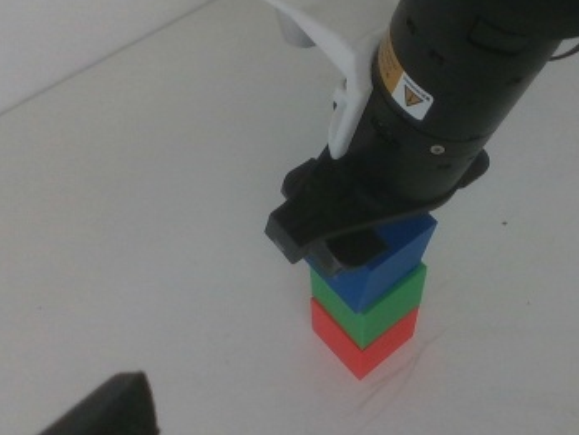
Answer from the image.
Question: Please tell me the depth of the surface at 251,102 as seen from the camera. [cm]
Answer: 66.4

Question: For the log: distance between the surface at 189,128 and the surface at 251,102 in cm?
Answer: 5.8

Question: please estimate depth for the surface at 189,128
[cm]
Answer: 65.4

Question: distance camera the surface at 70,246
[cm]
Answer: 59.8

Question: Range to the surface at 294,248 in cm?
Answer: 32.1

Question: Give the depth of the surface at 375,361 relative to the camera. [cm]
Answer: 50.6

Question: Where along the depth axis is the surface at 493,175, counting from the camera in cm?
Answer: 59.7

